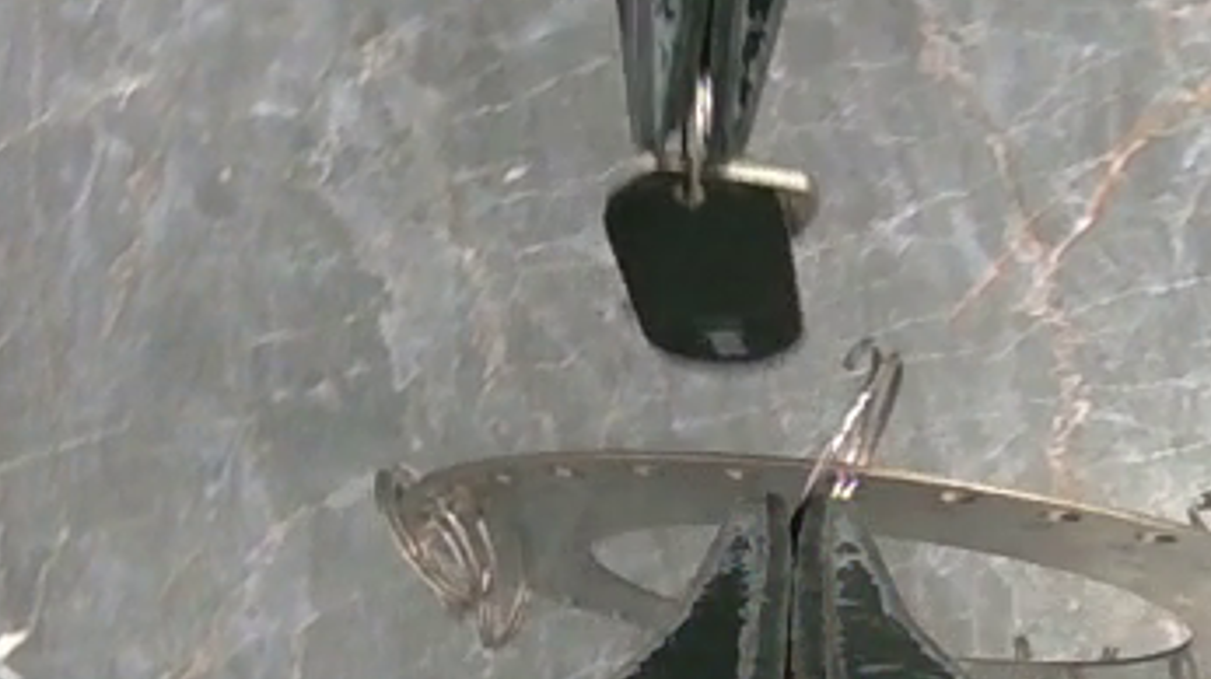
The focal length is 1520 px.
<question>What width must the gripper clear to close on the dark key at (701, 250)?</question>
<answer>2.1 cm.</answer>
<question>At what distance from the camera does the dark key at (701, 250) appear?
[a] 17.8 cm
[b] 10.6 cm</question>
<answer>[a]</answer>
